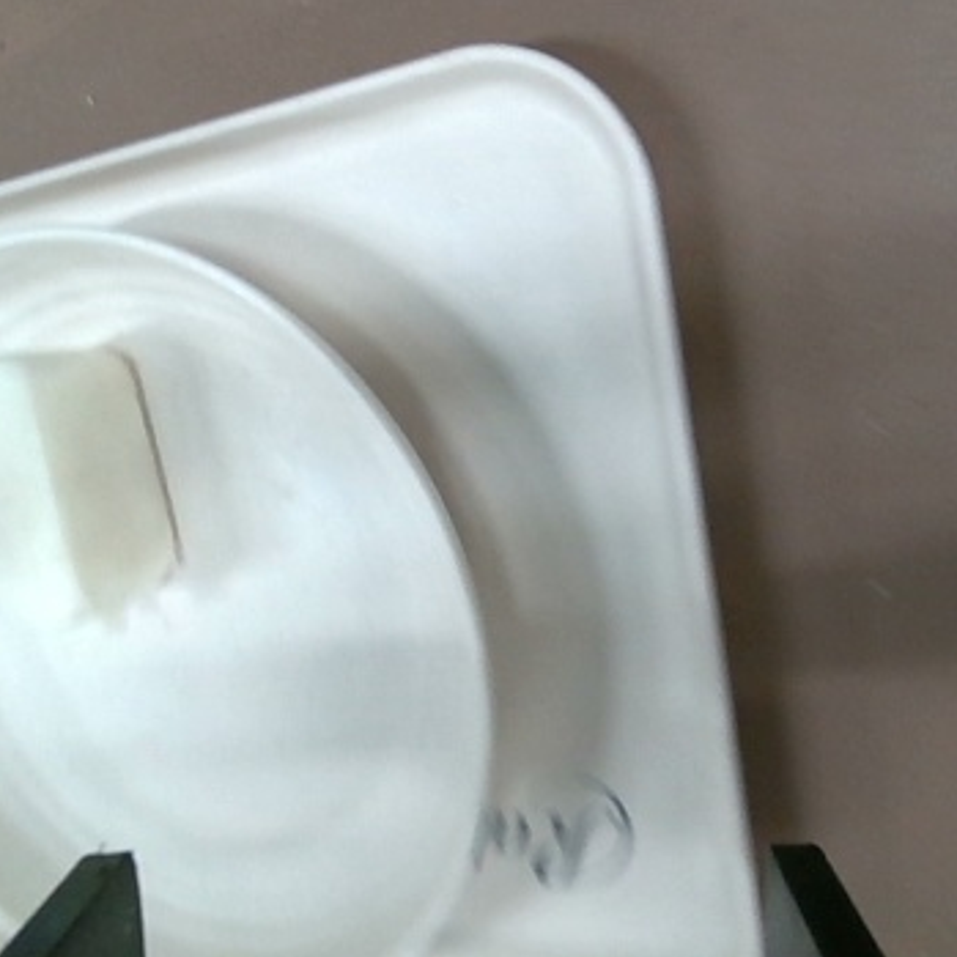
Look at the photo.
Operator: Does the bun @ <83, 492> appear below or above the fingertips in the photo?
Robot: above
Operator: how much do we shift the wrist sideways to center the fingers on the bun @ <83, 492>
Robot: left: 8.7cm
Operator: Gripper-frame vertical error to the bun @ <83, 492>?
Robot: up: 4.9cm
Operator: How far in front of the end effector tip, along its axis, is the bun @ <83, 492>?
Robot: 7.9cm
